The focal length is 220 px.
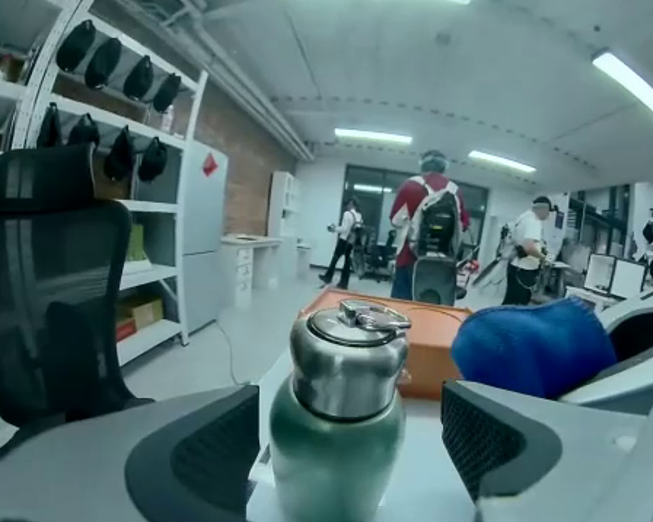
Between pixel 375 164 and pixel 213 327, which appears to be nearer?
pixel 213 327

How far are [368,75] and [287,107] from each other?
1.388 m

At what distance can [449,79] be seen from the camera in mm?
1888

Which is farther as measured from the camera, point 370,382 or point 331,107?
point 331,107

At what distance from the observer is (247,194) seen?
326.3 centimetres

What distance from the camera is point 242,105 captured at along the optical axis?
2584mm

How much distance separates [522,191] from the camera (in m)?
3.925

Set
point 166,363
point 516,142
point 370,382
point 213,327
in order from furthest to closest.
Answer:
point 516,142 → point 213,327 → point 166,363 → point 370,382

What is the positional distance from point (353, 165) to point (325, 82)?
7.423 feet

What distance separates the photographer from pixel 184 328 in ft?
4.910

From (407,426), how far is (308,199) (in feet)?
16.231

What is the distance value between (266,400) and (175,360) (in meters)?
1.571

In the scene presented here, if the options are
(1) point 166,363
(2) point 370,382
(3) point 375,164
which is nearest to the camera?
(2) point 370,382

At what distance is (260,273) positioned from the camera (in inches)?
120.03

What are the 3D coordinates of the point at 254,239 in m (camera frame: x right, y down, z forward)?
(-0.918, -0.271, 2.792)

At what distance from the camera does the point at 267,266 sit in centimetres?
302.5

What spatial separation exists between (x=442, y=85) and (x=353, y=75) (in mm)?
1077

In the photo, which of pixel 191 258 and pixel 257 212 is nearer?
pixel 191 258

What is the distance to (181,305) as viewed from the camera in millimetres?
1461

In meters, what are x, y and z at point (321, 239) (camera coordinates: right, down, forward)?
(-0.117, -0.468, 4.893)

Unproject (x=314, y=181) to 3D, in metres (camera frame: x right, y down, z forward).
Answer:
(-0.296, -1.766, 4.819)

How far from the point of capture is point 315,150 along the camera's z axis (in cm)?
473.0

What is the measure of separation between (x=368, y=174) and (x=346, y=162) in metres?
0.549
